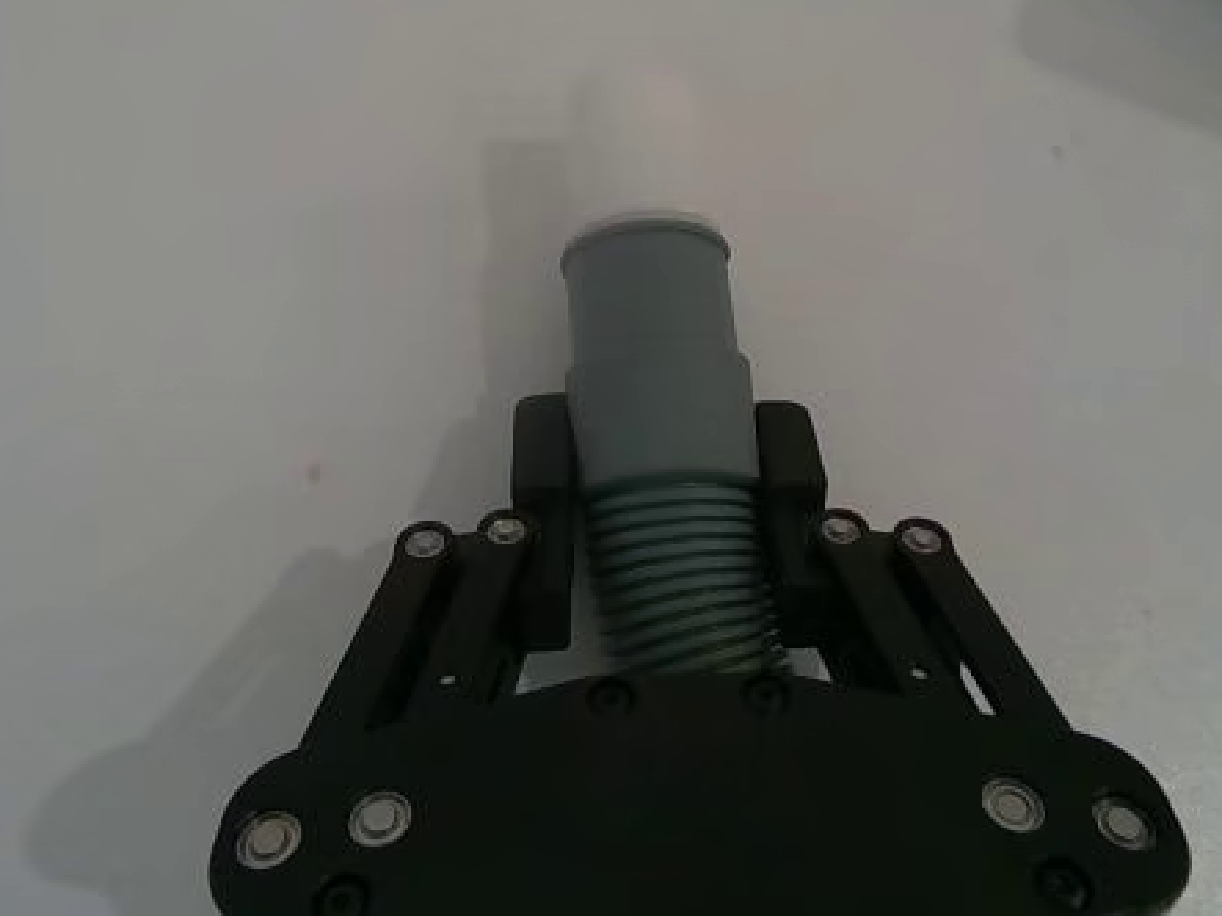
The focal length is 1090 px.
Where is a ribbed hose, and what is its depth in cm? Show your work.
Pixel: (679, 583)
Opposite edges: (596, 596), (762, 569)
Apparent size = sqrt((762 - 596)^2 + (596 - 569)^2) = 168 px
Actual size: about 2.2 cm
Distance from the camera = focal length * actual size / apparent size = 1090 * 2.2 / 168 = 14.3 cm
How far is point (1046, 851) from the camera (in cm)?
8.8
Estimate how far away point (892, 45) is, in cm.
19.4
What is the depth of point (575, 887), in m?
0.083
